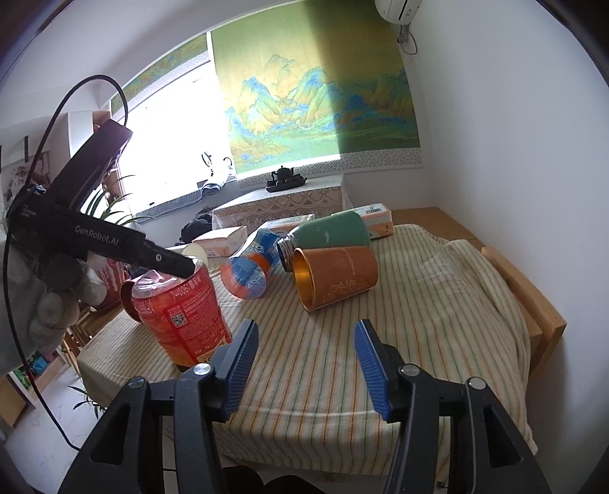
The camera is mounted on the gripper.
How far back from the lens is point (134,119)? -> 1.752 m
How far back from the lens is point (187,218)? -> 2.024 m
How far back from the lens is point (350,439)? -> 0.123 m
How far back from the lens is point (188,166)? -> 1.987 m
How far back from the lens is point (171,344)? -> 0.181 m
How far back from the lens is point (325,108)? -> 1.456 m
